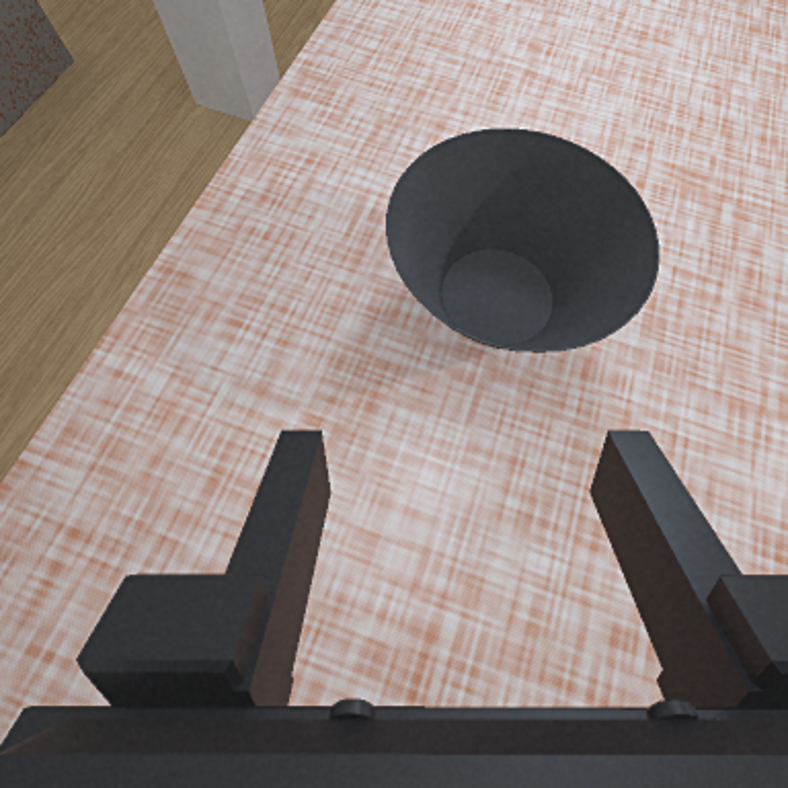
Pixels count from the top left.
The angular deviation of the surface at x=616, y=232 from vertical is 28°.
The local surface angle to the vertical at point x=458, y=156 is 27°.
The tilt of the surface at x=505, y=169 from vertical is 29°.
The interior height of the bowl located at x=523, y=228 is 0.076 m.
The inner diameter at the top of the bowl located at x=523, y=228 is 0.172 m.
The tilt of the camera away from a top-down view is 21°.
